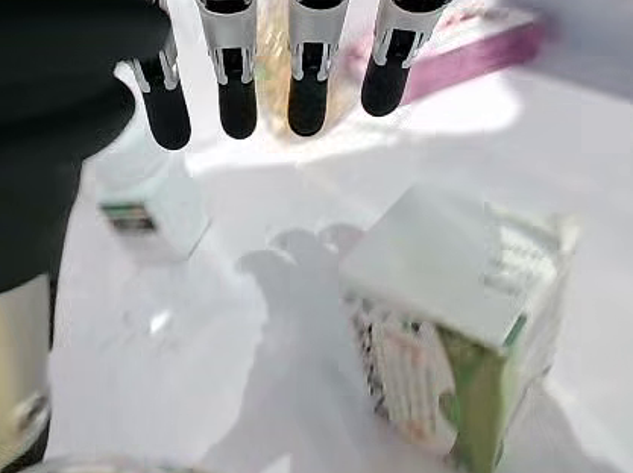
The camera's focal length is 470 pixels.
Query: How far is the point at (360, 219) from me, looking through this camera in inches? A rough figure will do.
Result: Roughly 9 inches from the viewpoint.
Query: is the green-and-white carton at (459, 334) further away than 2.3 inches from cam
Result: yes
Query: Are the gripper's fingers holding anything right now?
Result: no, nothing held
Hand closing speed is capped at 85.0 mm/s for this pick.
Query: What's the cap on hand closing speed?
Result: 85.0 mm/s
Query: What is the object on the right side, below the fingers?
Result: a white and green box
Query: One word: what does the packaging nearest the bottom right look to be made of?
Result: cardboard
